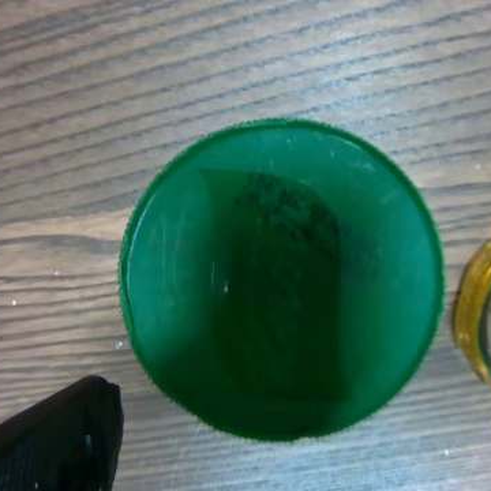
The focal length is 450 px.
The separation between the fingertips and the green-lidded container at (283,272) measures 0.03 m.
